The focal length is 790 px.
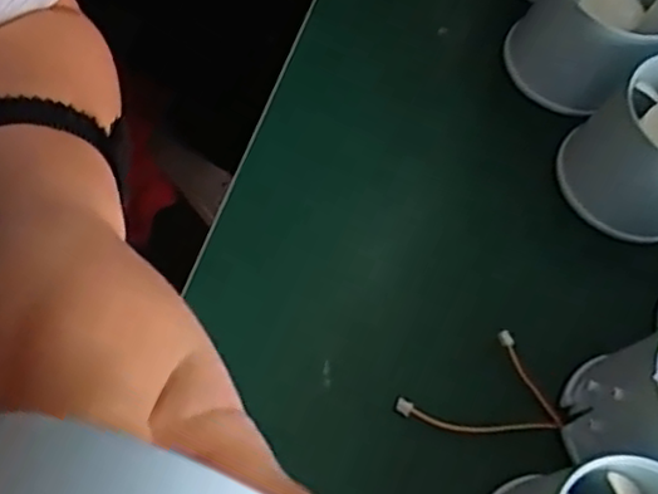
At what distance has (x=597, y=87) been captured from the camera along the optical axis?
337 mm

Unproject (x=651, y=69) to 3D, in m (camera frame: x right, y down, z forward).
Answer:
(0.115, -0.067, 0.317)

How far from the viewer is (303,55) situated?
65.1 centimetres

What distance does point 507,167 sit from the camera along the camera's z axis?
0.404 meters

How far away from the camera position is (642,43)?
1.032 ft

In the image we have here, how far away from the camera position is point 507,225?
1.361 feet

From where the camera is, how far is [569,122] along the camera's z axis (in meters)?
0.361

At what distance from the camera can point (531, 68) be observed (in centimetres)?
35.8

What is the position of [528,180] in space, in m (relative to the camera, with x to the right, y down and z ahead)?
(0.089, -0.033, 0.393)

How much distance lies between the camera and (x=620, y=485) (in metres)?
0.254

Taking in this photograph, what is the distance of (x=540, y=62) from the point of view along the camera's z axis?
352 mm
